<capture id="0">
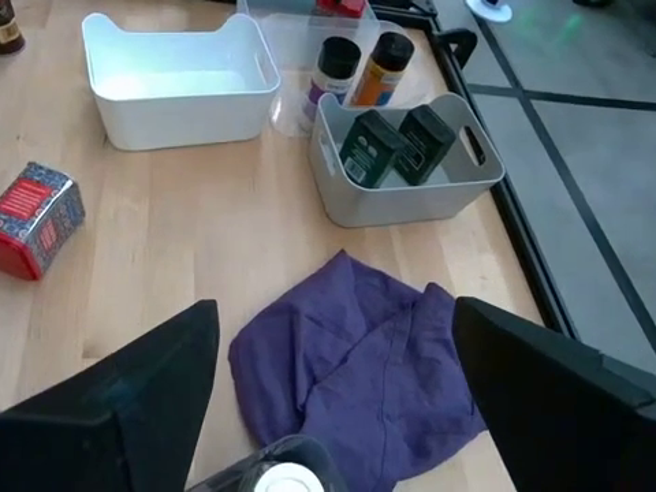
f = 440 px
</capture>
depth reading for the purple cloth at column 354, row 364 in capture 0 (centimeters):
40.8
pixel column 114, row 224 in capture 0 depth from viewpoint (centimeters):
43.3
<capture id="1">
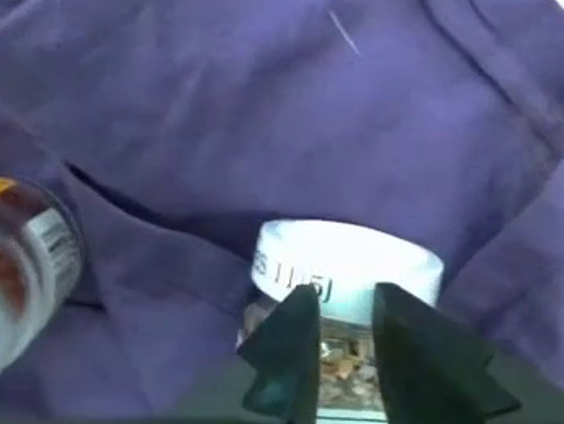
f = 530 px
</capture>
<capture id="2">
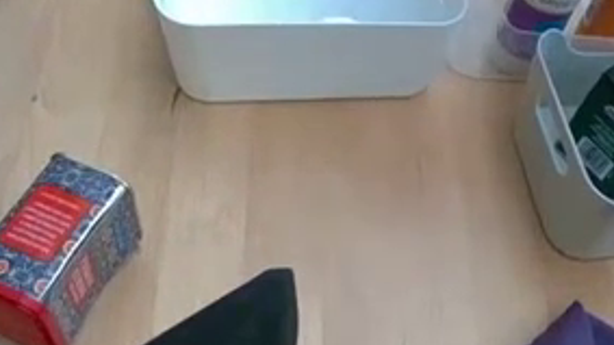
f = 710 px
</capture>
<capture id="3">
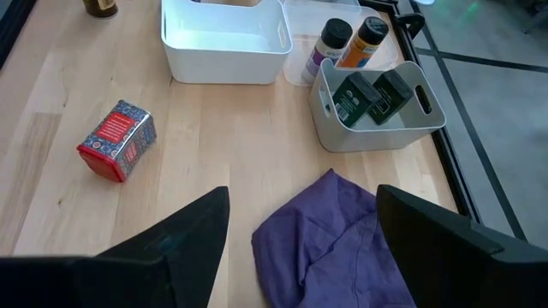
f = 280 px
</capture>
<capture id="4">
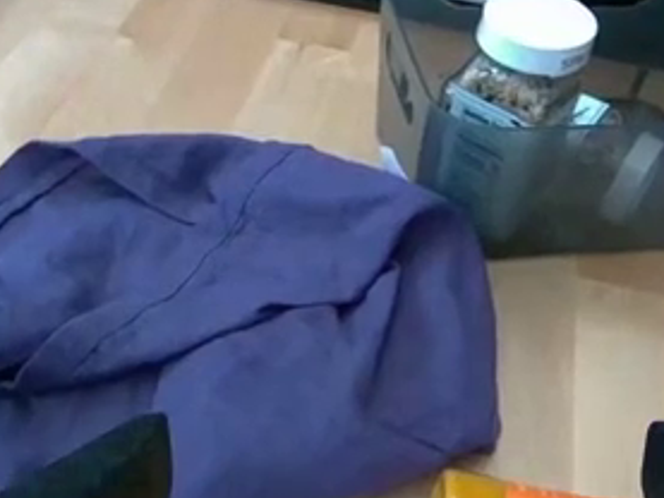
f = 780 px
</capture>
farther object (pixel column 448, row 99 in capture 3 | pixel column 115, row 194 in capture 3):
pixel column 448, row 99 in capture 3
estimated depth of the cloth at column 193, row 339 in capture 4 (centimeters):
30.6
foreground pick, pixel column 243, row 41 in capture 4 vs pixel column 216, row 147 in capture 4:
pixel column 216, row 147 in capture 4
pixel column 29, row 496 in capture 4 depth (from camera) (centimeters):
7.7
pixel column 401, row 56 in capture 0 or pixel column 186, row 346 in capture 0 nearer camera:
pixel column 186, row 346 in capture 0
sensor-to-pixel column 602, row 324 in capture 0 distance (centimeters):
175.7
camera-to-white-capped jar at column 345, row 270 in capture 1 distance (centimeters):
10.6
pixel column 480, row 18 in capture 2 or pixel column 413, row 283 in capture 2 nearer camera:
pixel column 413, row 283 in capture 2
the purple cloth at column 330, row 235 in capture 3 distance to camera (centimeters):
37.3
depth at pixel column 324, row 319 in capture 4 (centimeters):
31.3
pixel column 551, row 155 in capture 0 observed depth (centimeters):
228.5
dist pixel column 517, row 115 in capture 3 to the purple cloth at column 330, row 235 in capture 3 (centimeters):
262.7
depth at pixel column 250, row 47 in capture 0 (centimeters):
54.3
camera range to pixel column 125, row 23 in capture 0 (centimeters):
59.3
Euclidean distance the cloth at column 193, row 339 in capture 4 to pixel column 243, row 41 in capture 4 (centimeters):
24.4
